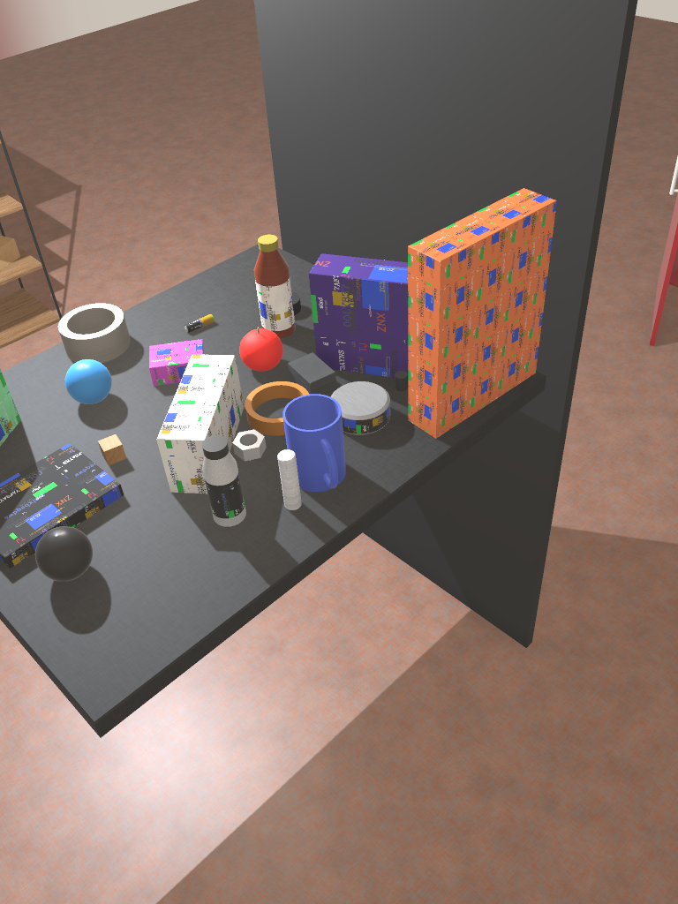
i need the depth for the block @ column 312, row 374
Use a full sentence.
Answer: The block @ column 312, row 374 appears at a camera distance of 1.23 metres.
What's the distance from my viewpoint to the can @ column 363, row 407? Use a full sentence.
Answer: The can @ column 363, row 407 sits 1.16 metres from the camera.
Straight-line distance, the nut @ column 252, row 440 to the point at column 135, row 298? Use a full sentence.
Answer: Taking depth into account, the nut @ column 252, row 440 and the point at column 135, row 298 are 1.89 metres apart.
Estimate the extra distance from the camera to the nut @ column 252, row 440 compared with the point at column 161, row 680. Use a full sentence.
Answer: From the camera, the nut @ column 252, row 440 is more distant than the point at column 161, row 680 by 0.25 metres.
